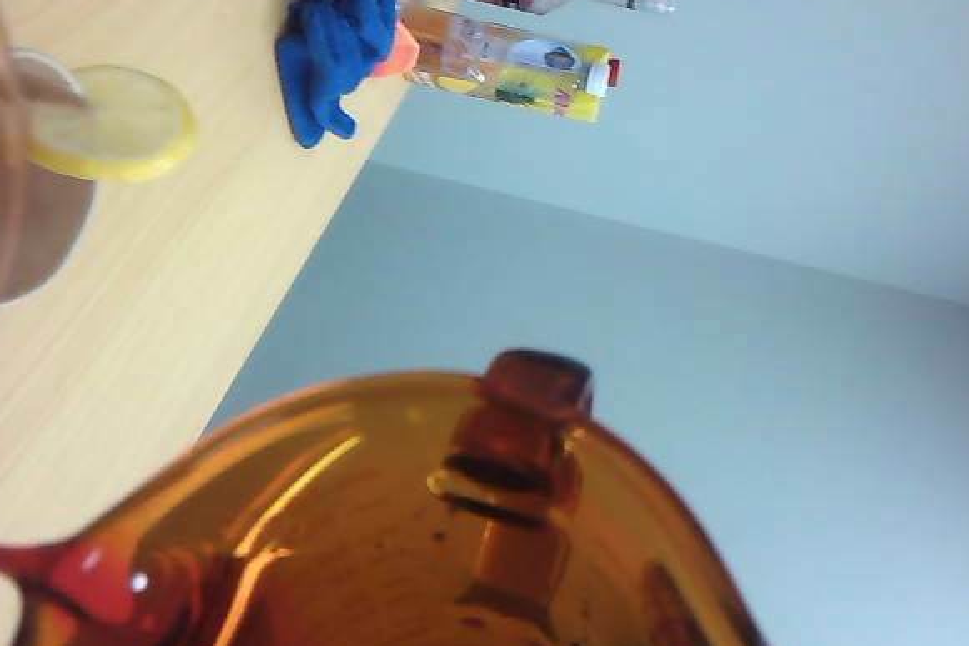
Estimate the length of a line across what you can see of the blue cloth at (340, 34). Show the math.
Physical size ≈ 7.6 cm
Edge pixels: (290, 23), (390, 46)
Apparent size = √((390 − 290)² + (46 − 23)²) = 103 px
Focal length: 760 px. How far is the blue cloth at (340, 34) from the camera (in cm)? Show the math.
Distance = focal length × physical size / apparent size = 760 × 7.6 / 103 = 56.1 cm
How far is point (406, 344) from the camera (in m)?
2.055
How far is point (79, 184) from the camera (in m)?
0.254
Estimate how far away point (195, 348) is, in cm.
56.0
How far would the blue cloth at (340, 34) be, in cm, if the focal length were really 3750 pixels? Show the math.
Distance = focal length × physical size / apparent size = 3750 × 7.6 / 103 = 276.7 cm
